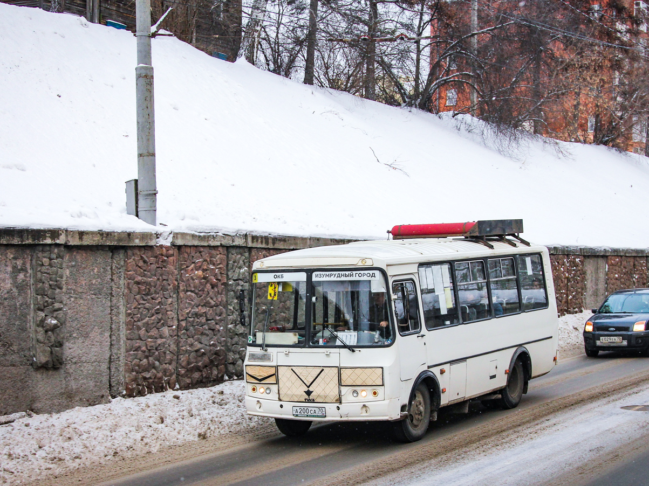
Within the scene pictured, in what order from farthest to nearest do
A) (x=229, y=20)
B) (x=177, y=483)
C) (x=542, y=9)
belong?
(x=542, y=9), (x=229, y=20), (x=177, y=483)

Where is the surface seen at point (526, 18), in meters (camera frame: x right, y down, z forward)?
(9.34, -10.43, 32.81)

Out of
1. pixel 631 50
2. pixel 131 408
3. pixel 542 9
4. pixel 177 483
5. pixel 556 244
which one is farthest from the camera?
pixel 631 50

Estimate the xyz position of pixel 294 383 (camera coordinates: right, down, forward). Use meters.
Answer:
(-0.37, 1.75, 8.82)

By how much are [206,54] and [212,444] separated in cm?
1678

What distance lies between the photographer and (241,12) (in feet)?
82.5

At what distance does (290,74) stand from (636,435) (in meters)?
21.7

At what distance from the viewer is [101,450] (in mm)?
8536

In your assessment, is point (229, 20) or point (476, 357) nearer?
point (476, 357)

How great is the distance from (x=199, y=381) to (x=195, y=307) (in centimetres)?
119

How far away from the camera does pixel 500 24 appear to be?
105 ft

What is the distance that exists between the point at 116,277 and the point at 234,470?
398cm

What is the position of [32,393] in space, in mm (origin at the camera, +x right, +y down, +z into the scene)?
(-3879, 2001, 9470)

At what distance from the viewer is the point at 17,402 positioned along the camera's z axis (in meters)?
9.30

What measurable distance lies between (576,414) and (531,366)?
160 centimetres

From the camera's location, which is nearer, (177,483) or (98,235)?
(177,483)

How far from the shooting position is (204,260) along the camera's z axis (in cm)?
1194

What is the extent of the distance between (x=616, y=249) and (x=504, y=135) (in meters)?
9.41

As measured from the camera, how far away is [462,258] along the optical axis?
1032 centimetres

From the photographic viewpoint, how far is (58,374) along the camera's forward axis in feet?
32.0

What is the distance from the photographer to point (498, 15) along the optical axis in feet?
106

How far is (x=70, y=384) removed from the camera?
9.90m

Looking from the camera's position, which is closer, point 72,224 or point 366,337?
point 366,337
